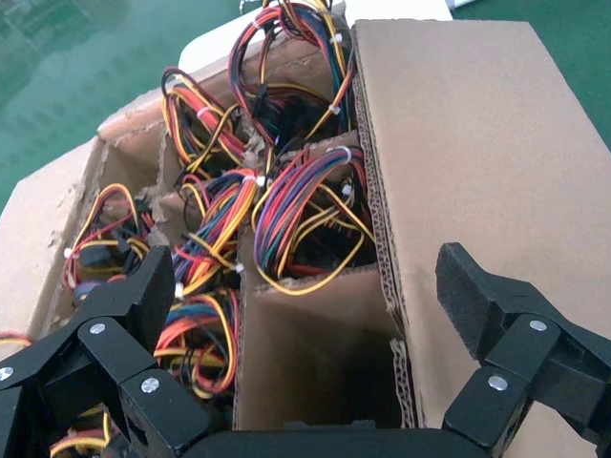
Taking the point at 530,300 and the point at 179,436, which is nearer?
the point at 179,436

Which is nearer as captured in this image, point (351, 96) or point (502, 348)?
point (502, 348)

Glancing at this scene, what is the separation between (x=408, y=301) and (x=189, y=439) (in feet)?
0.42

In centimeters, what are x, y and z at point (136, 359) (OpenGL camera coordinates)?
(-3.8, -2.9, -9.1)

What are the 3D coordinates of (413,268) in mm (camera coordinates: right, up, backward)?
(49, -18, -192)

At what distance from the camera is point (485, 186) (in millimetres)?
215

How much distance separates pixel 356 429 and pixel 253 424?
0.15 meters

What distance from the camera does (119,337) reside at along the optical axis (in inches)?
3.87

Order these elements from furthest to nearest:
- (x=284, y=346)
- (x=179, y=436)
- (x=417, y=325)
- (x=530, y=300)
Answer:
(x=284, y=346), (x=417, y=325), (x=530, y=300), (x=179, y=436)

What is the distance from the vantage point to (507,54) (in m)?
0.28

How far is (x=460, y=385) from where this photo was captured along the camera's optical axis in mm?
162

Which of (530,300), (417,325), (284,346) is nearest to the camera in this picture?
(530,300)

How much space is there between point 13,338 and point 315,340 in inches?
8.12

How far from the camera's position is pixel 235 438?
70 mm

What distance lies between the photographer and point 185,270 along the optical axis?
22.8 cm

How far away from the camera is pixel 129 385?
0.08 metres

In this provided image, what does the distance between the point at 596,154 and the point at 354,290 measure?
14.2 cm

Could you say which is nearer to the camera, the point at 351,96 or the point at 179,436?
the point at 179,436

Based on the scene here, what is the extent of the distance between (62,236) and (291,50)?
0.769ft

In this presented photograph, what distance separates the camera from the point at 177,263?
228 millimetres

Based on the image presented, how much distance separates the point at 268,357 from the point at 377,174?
119 millimetres

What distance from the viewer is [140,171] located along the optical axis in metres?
0.40

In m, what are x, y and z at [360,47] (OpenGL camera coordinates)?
(0.037, 0.124, -0.287)
